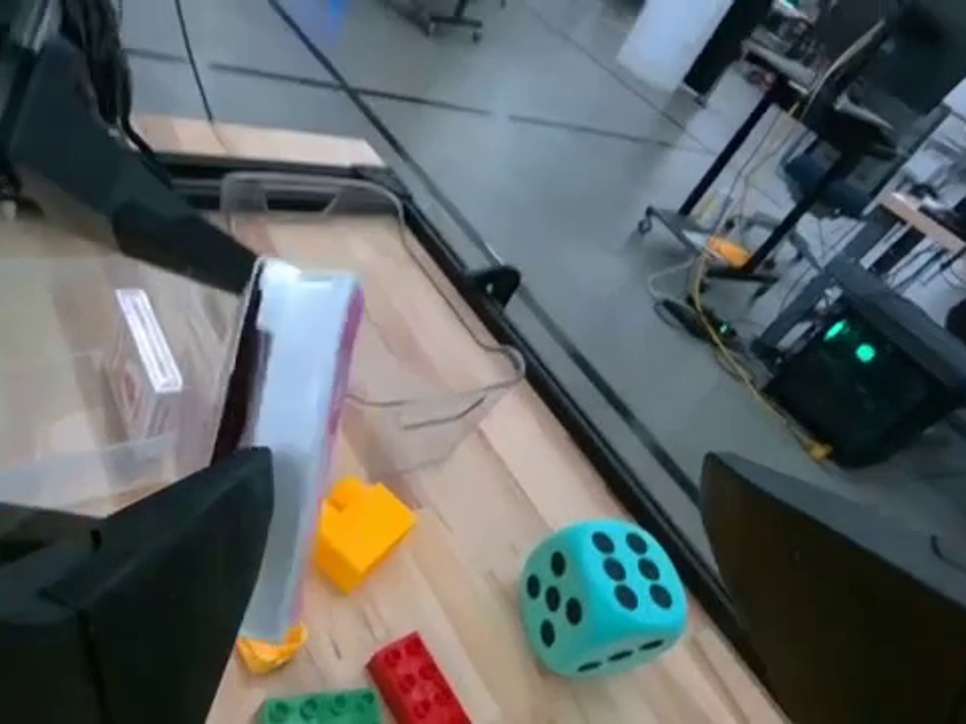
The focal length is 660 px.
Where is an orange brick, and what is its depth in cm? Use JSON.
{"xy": [363, 523], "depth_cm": 43.3}
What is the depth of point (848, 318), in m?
2.785
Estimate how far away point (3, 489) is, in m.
0.349
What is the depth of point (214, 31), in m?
3.552
